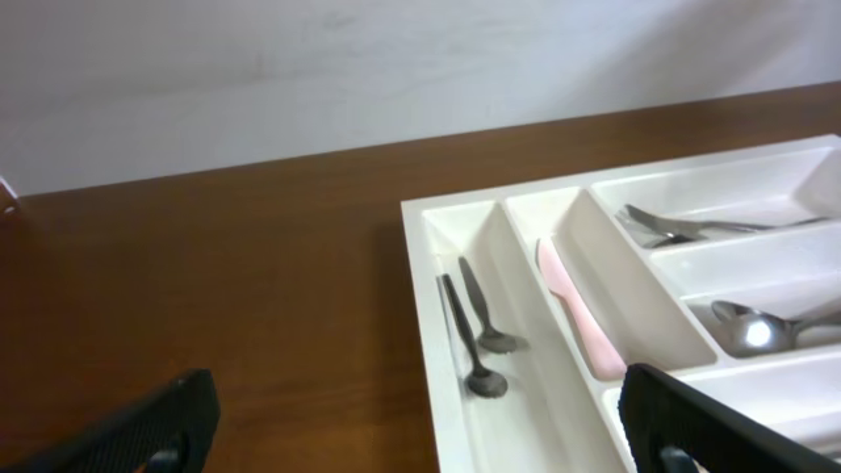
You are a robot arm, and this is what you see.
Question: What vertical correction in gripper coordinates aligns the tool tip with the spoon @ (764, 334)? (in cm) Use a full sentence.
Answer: For the arm to point straight at the spoon @ (764, 334), its up/down shift in gripper coordinates is 11.1 cm down.

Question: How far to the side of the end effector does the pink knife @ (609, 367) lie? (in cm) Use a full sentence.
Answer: Lining my fingers up with the pink knife @ (609, 367) takes a sideways move of 13.3 cm to the right.

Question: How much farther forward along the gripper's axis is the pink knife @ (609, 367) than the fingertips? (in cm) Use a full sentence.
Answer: Along where the gripper points, the separation between its tips and the pink knife @ (609, 367) is 16.0 cm.

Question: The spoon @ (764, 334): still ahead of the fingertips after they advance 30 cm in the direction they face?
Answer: no

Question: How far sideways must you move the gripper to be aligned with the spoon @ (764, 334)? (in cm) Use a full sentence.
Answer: Compared with the fingertips, the spoon @ (764, 334) sits off to the side by 23.0 cm to the right.

